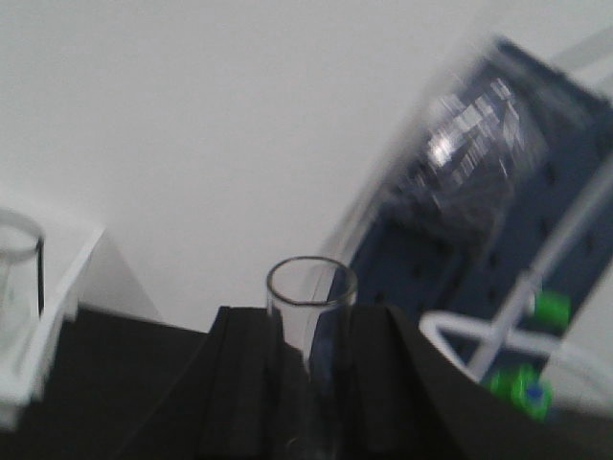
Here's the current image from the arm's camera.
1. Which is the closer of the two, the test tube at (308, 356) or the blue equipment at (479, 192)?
Should be the test tube.
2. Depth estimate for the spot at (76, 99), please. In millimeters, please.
577 mm from the camera.
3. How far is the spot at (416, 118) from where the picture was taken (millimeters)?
I'd estimate 655 mm.
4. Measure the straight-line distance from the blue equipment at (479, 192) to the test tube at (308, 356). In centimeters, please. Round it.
Looks like 58 cm.
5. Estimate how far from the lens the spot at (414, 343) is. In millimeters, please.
The depth is 95 mm.
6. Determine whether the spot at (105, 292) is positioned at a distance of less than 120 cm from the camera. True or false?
true
